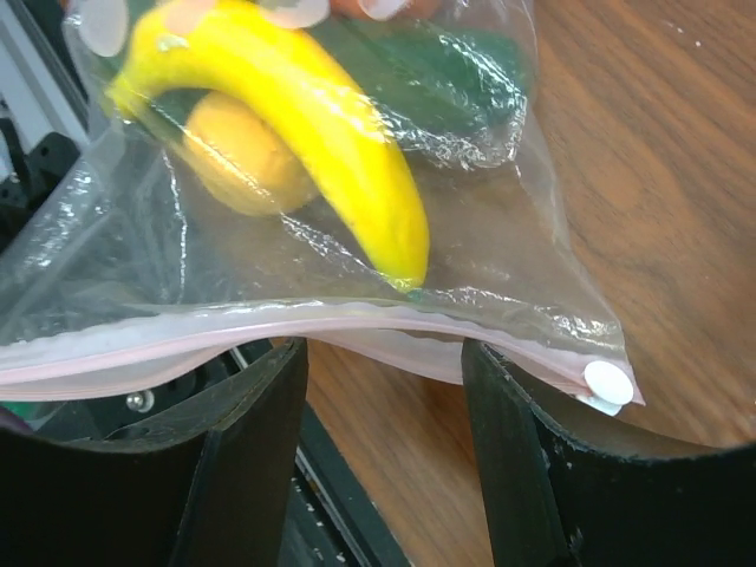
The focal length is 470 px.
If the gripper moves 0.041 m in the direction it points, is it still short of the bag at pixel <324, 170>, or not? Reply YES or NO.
YES
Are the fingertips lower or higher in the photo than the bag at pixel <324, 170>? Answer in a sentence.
The fingertips are lower in the photo.
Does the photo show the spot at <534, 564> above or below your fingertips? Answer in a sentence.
In the photo, the spot at <534, 564> is below the fingertips.
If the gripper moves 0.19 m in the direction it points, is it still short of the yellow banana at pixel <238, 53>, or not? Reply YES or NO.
NO
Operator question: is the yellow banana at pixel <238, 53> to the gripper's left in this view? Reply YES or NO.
YES
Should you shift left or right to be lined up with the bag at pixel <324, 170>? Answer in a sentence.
The side of the gripper that the bag at pixel <324, 170> is on is the left.
